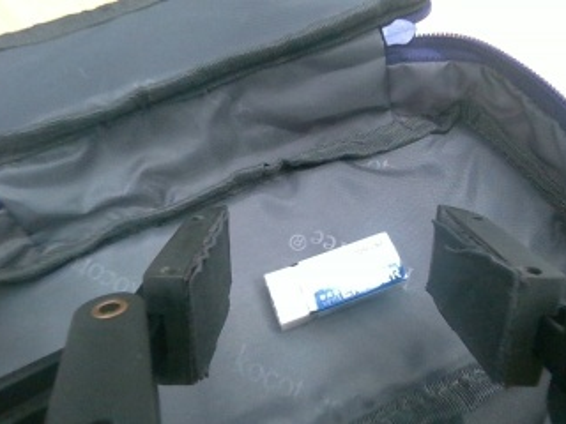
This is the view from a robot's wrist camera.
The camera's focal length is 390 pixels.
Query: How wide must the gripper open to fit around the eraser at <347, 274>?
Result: 0.7 in
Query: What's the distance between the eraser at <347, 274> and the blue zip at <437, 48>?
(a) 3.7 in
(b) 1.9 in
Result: a
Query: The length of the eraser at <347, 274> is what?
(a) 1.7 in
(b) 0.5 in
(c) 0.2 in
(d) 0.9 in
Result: a
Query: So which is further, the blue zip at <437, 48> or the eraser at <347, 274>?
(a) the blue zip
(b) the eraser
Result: a
